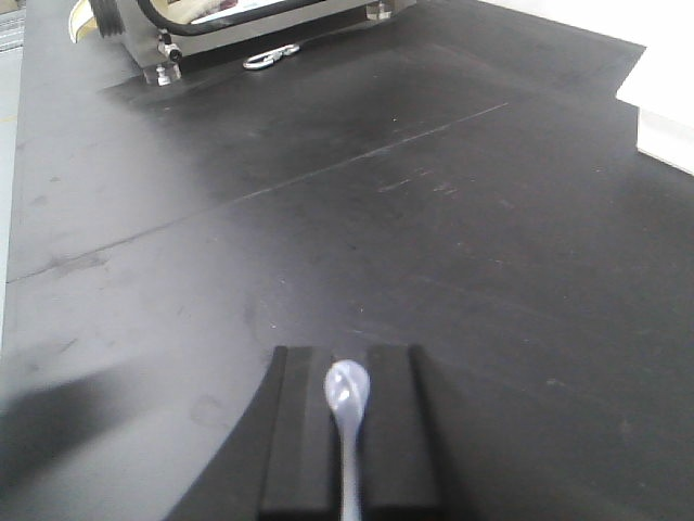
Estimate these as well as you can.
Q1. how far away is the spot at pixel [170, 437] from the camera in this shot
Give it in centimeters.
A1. 29.8 centimeters

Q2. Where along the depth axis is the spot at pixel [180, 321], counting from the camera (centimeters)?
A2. 37.4 centimeters

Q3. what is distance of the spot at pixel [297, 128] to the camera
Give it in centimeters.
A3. 61.8 centimeters

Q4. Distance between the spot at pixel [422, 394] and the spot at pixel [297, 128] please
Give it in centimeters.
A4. 55.2 centimeters

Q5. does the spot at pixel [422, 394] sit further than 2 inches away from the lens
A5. Yes

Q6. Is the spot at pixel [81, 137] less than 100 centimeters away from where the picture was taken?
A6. Yes

